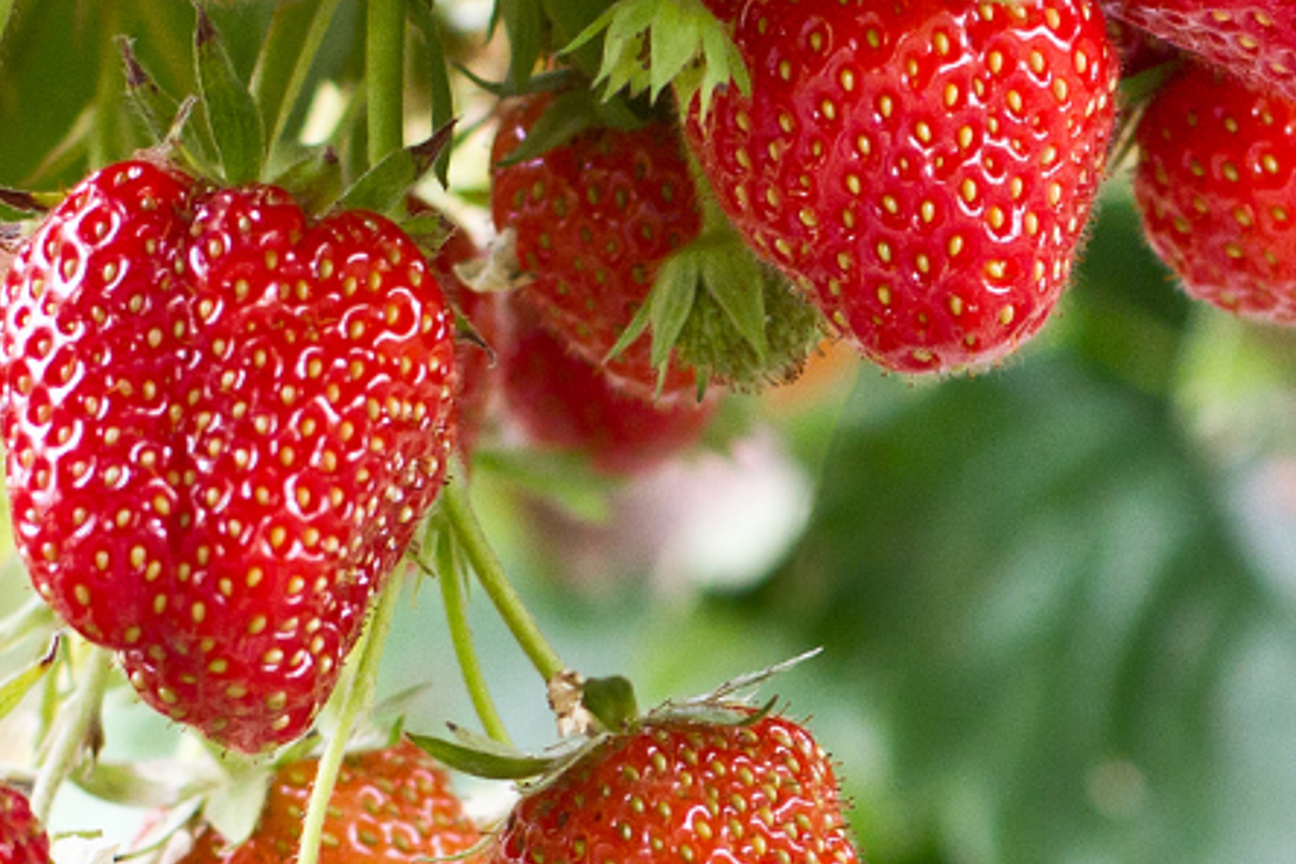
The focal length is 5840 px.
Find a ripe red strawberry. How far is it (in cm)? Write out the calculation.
Position in the image: (220, 433)
Edge pixels: (176, 173), (261, 748)
Size in the image = √((261 − 176)² + (748 − 173)²) = 581 px
Real size ≈ 3.9 cm
Depth = focal length × real size / size in the image = 5840 × 3.9 / 581 = 39.2 cm
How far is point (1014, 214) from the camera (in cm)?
39.8
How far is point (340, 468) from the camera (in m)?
0.40
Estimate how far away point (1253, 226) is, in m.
0.42
